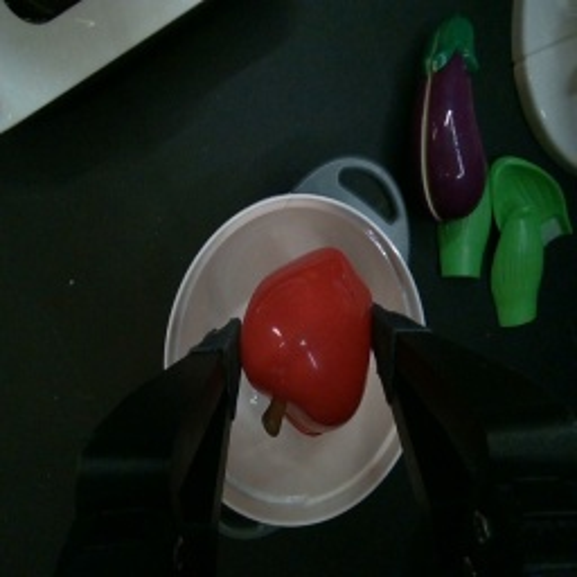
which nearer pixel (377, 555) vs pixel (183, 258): Pixel (183, 258)
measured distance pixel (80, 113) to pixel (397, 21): 6.8 inches
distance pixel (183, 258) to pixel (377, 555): 7.4 inches
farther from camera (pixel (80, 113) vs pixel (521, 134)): Pixel (521, 134)
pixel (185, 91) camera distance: 7.2 inches
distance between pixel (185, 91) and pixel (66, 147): 2.5 inches
